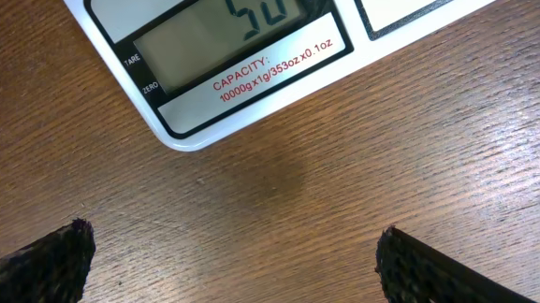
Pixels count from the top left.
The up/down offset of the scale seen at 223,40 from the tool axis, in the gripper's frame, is 6 cm up.
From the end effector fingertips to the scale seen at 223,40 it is 6 cm.
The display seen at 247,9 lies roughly 7 cm from the fingertips.
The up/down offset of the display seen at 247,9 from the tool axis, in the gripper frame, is 7 cm up.
